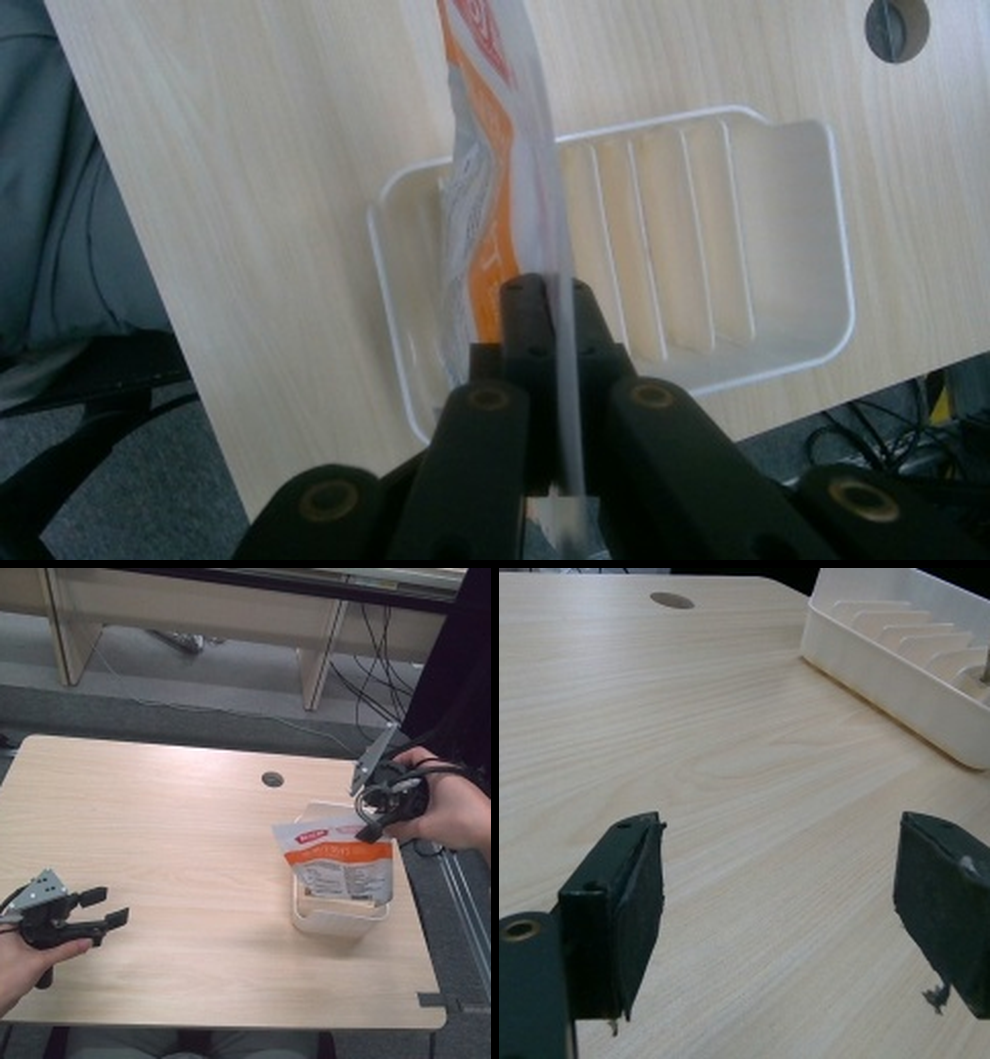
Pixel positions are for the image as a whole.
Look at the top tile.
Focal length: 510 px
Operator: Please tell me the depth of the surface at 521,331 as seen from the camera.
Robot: about 9.0 cm
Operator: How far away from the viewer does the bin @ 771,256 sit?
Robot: about 29.6 cm
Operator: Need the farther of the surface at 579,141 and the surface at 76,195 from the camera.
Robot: the surface at 76,195
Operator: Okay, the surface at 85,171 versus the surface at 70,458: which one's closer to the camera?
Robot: the surface at 85,171
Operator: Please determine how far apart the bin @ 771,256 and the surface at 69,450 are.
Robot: about 56.5 cm
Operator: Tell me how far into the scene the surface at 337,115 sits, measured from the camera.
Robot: about 31.0 cm
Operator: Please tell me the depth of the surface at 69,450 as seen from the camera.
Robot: about 43.0 cm
